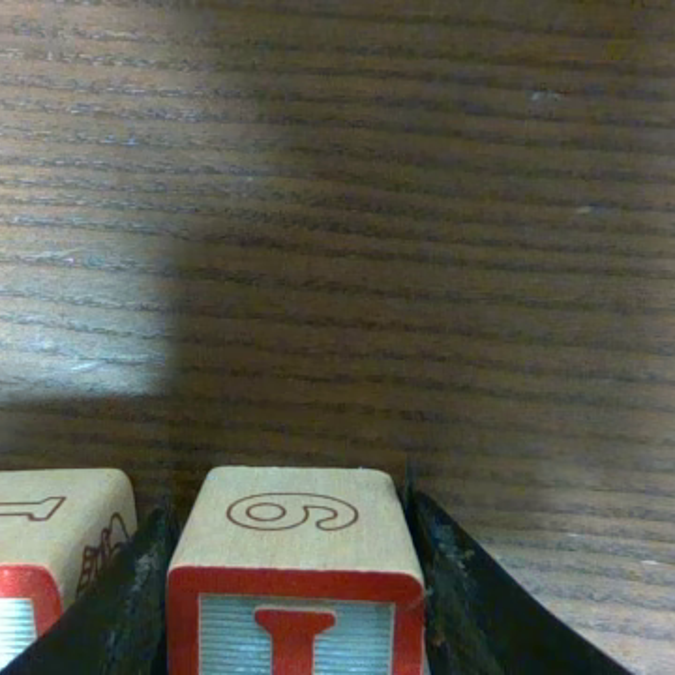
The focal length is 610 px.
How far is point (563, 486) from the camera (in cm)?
9.7
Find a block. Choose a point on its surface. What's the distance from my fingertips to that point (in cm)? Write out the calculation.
Where the fingertips would meet: at (278, 558), depth ≈ 9.5 cm
Block: at (295, 572), depth ≈ 7.4 cm
Ahead = object depth - fingertip depth = 7.4 - 9.5 = -2.1 cm
Right of the fingertips ≈ 0.2 cm
Down from the fingertips ≈ -0.6 cm
Total distance = sqrt(ahead^2 + right^2 + down^2) = sqrt((-2.1)^2 + 0.2^2 + (-0.6)^2) = 2.2 cm
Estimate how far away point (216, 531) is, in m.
0.082
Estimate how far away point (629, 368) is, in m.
0.093
